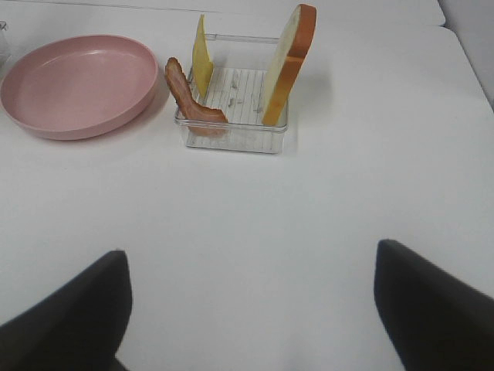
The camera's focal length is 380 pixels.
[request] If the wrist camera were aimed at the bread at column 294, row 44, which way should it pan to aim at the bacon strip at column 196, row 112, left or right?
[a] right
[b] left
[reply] [b]
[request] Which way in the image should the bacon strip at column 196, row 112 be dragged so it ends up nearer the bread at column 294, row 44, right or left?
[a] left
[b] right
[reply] [b]
